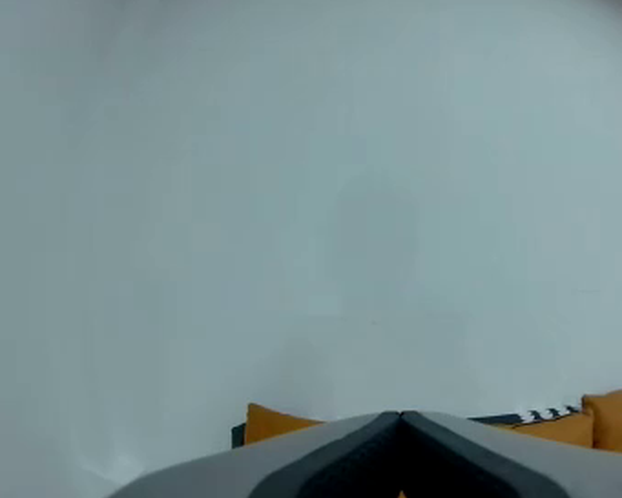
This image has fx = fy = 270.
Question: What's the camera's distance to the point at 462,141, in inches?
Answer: Depth: 26.5 in.

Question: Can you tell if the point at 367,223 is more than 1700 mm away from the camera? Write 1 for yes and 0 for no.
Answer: 0

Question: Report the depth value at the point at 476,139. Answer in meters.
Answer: The point at 476,139 sits about 0.666 m away.

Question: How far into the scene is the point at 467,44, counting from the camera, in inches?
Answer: Roughly 27.7 in.

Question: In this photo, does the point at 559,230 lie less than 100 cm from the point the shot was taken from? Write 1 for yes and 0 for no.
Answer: 1

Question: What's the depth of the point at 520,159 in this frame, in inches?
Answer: Maybe 25.0 in.

